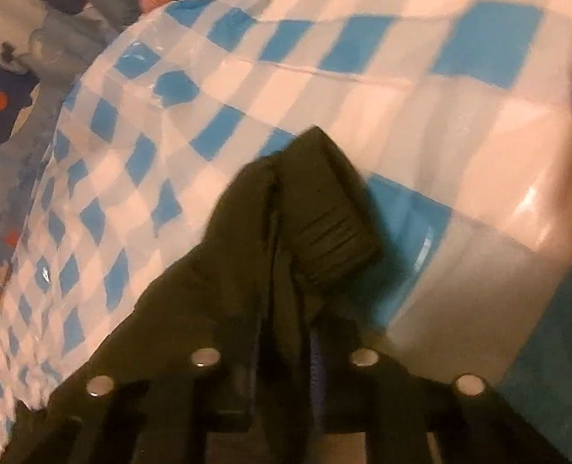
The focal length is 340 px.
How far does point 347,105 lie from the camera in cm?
21.6

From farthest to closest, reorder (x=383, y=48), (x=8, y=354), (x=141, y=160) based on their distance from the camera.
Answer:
(x=8, y=354) > (x=141, y=160) > (x=383, y=48)

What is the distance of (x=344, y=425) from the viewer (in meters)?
0.07

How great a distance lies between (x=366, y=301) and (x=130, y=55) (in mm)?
506

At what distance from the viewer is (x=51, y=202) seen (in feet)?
1.80

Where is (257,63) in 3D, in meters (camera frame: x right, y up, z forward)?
(-0.029, 0.171, 0.321)

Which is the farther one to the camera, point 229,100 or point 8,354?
point 8,354

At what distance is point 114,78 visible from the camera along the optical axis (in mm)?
459

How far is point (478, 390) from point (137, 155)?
0.44 meters

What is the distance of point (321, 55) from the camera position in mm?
256

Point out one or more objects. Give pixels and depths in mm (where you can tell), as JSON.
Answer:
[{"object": "ribbed cuff", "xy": [334, 214]}, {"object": "bed cover", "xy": [339, 58], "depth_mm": 238}]

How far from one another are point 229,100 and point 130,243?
19.2cm

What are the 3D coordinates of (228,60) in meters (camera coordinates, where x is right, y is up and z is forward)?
(-0.068, 0.200, 0.365)

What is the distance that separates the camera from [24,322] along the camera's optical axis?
552mm

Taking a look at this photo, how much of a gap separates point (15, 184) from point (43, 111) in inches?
8.47

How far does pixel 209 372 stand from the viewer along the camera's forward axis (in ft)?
0.26

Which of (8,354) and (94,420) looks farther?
(8,354)

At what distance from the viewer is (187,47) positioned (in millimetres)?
405
